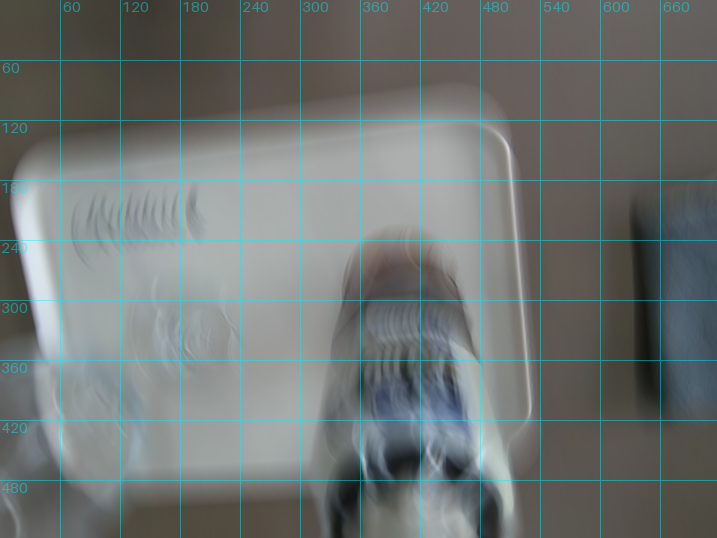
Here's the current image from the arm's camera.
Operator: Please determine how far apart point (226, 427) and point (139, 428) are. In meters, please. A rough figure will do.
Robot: 0.15 metres.
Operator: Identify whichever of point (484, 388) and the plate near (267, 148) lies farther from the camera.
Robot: The plate near (267, 148).
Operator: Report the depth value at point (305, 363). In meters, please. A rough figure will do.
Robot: 0.37 metres.
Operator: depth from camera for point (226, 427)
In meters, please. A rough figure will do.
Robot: 0.38 metres.
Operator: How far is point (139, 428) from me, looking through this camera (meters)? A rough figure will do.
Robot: 0.24 metres.
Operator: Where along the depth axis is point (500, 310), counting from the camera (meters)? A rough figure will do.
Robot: 0.35 metres.
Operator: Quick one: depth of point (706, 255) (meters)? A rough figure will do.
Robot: 0.33 metres.
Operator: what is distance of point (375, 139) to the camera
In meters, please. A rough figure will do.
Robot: 0.34 metres.
